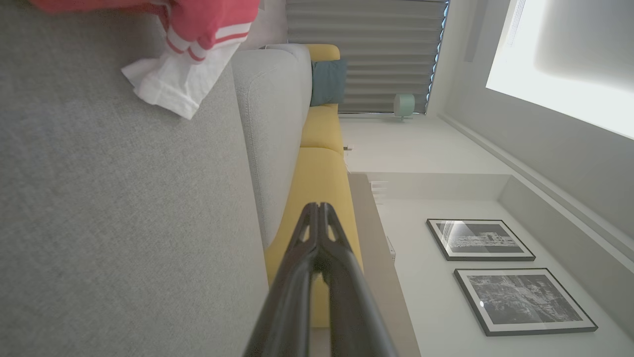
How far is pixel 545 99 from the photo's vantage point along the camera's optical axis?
2.038 meters

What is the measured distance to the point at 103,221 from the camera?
14.2 cm

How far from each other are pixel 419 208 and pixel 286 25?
9.033 ft

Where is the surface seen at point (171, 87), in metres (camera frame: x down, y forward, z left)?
(-0.070, 0.163, 0.100)

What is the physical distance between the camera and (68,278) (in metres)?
0.123

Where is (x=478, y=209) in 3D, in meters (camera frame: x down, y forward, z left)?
(0.178, 2.106, -1.424)

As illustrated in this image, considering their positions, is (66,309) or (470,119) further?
(470,119)

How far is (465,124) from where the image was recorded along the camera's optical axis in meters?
3.151

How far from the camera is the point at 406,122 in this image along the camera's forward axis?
3.384 m

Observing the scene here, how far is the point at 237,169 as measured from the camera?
363 millimetres

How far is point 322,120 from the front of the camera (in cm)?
225.4

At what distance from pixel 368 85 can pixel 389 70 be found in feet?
1.090

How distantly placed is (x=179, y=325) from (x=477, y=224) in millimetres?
2189

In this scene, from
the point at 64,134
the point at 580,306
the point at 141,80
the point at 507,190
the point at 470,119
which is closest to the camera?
the point at 64,134

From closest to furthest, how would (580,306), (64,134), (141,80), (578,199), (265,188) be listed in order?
(64,134) → (141,80) → (265,188) → (580,306) → (578,199)

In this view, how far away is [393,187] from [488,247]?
0.826 metres

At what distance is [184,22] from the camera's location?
0.393ft

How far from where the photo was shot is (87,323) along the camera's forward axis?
0.437 feet

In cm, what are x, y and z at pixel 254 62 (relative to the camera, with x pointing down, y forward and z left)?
(-38.6, 73.4, 19.0)

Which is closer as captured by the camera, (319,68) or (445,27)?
(319,68)

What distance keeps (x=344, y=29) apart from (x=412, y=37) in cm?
91.8

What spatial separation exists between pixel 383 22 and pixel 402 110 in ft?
3.847
